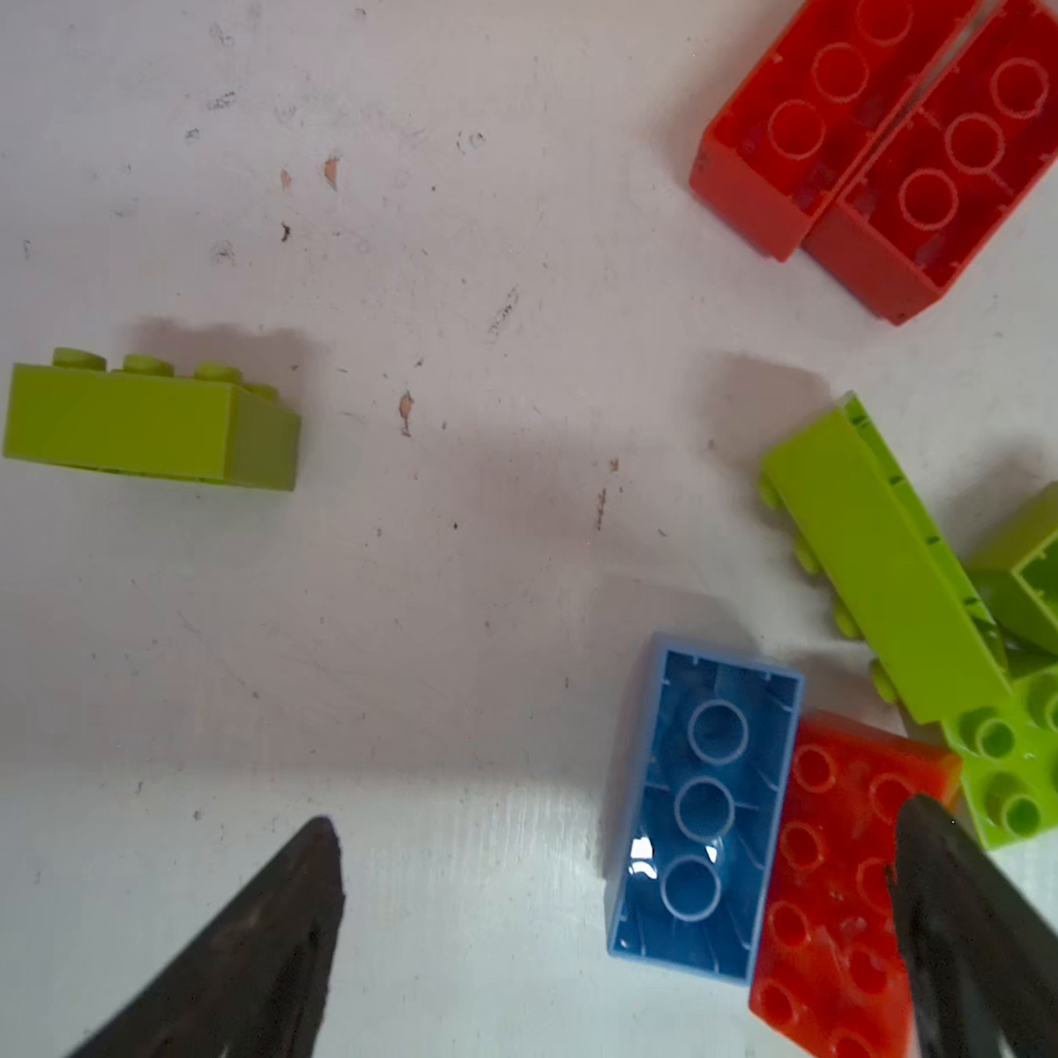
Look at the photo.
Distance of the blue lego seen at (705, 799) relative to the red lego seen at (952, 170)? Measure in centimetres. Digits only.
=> 14.5
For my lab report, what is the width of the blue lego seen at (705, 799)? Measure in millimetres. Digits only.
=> 33
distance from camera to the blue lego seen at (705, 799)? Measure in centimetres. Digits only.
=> 13.4
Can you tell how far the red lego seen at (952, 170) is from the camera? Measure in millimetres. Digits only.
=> 136
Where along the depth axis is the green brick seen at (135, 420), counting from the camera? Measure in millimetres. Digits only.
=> 125
